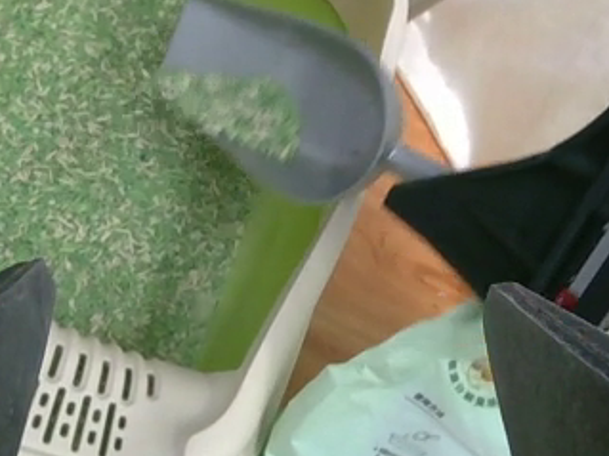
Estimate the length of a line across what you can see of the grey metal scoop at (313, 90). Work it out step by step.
True span: about 8.2 cm
Edges: (277, 190), (335, 31)
Apparent span = sqrt((335 - 277)^2 + (190 - 31)^2) = 169 px
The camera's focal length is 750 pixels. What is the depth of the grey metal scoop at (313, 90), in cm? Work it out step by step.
Distance from the camera = focal length * true span / apparent span = 750 * 8.2 / 169 = 36.4 cm
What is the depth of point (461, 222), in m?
0.294
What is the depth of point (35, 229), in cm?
40.2
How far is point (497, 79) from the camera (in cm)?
62.2
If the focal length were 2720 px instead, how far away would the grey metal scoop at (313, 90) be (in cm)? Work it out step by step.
Distance from the camera = focal length * true span / apparent span = 2720 * 8.2 / 169 = 132.0 cm
